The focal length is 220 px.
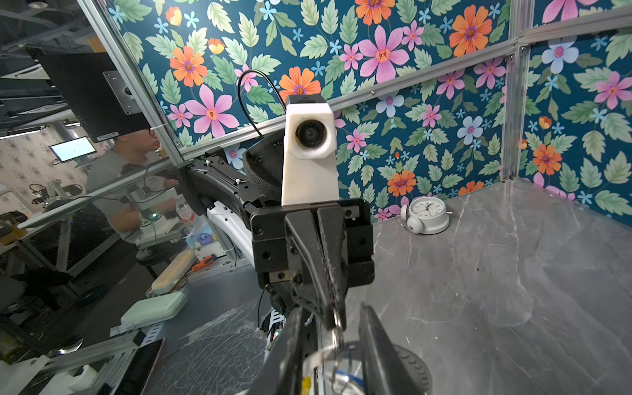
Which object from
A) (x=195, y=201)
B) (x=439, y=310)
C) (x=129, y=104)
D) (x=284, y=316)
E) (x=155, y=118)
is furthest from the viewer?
(x=129, y=104)

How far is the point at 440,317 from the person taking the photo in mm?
447

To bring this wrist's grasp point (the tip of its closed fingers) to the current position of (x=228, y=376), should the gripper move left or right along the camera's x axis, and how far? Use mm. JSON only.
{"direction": "left", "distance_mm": 214}

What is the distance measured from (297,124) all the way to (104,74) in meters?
0.824

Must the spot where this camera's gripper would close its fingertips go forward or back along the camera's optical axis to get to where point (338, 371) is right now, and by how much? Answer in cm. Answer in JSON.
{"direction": "back", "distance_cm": 3.3}

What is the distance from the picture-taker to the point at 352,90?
65.4 centimetres

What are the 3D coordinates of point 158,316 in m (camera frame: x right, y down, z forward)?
(-0.490, 0.334, 0.628)

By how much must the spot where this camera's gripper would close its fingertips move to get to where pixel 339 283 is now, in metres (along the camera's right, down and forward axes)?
(0.005, -0.003, 0.026)

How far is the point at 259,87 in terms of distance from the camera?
0.623m

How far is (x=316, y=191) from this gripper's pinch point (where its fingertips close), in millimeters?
107

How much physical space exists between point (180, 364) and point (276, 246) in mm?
562

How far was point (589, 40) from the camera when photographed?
1.608ft

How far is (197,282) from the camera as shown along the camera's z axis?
29.40 inches

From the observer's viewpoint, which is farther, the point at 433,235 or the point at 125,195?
the point at 125,195

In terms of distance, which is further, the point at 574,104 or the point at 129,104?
the point at 129,104

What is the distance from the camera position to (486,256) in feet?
1.742

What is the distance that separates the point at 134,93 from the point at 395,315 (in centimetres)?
80.9

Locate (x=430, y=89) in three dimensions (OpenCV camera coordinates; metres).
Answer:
(0.300, -0.290, 0.678)

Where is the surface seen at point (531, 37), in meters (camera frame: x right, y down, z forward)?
(0.536, -0.386, 0.594)

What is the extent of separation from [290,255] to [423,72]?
0.667m

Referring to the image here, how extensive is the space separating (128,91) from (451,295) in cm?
101.8

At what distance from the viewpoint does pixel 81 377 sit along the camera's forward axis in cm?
54.8

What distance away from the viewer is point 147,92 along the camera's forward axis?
23.04 inches

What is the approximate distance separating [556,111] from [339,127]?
59.0 cm

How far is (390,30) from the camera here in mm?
607

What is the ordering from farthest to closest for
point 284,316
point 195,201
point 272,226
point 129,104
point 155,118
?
point 129,104 → point 155,118 → point 284,316 → point 195,201 → point 272,226

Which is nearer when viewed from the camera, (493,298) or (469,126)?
(493,298)
